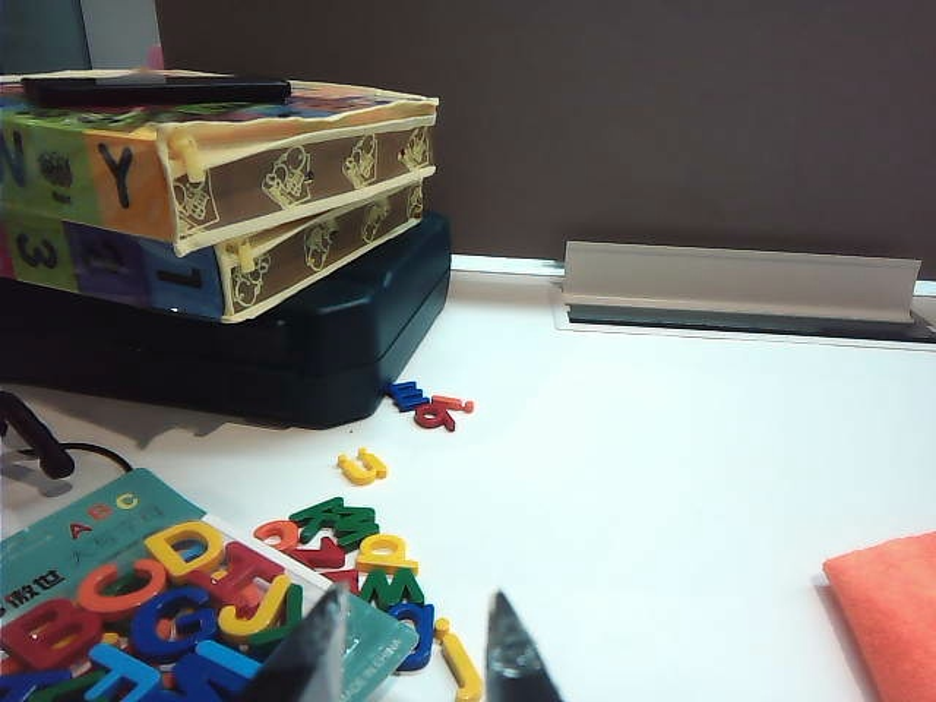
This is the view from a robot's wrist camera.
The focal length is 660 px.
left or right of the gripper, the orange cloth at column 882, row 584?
For alignment with the orange cloth at column 882, row 584, the direction of travel is right.

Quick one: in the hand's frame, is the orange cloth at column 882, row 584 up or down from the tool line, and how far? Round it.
The up/down offset of the orange cloth at column 882, row 584 from the tool axis, in gripper coordinates, is 0.17 m down.

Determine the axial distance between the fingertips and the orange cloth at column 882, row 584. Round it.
The approach depth from the fingertips to the orange cloth at column 882, row 584 is about 0.16 m.

